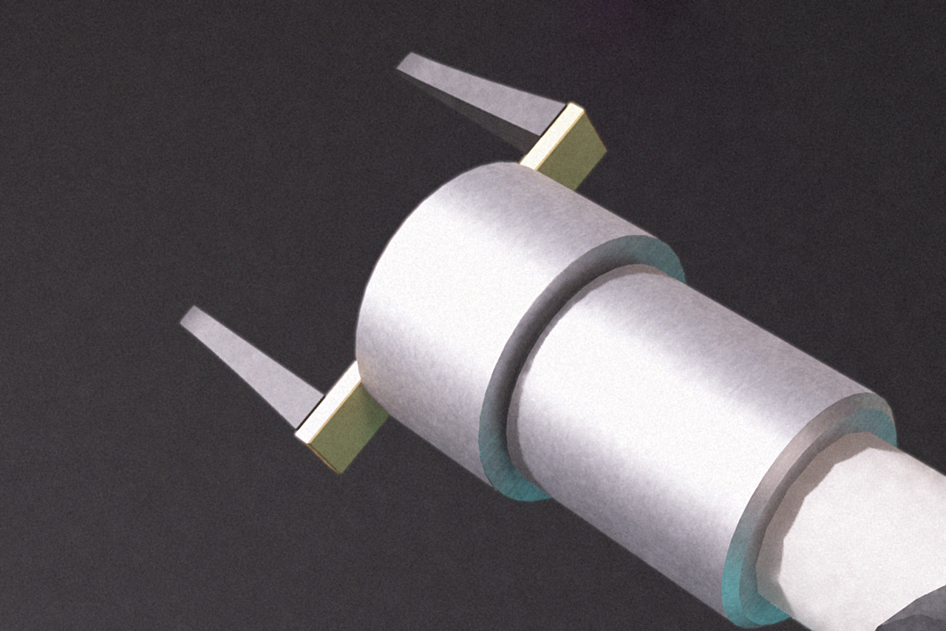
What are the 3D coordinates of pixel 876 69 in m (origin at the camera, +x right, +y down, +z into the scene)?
(0.515, -0.315, 2.455)

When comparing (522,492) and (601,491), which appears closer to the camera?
(601,491)

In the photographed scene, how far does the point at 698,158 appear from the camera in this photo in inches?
89.16

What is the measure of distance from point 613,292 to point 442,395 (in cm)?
5.3

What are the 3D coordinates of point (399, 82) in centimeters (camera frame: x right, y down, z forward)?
(-9.1, -29.0, 239.0)

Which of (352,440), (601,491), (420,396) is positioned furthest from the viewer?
(352,440)

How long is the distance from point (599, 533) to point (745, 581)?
50.40 inches

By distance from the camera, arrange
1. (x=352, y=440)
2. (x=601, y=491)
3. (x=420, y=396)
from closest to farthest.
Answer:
(x=601, y=491) < (x=420, y=396) < (x=352, y=440)

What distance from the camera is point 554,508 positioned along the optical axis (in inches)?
69.29

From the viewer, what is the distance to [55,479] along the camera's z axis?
1772 mm

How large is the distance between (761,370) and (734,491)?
0.033 metres

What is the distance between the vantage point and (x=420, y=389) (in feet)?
1.679

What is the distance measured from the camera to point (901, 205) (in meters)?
2.194

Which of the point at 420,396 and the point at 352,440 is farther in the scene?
the point at 352,440

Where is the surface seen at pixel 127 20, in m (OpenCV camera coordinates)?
(-0.450, -0.384, 2.500)

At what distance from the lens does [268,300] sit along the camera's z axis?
6.591 feet

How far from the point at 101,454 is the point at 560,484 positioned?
1362 millimetres

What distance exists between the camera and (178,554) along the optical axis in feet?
5.565

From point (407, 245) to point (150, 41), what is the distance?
6.593 ft

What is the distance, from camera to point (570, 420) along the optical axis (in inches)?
19.06

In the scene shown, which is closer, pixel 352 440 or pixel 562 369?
pixel 562 369

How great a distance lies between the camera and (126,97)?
2.340m

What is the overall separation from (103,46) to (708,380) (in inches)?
81.58
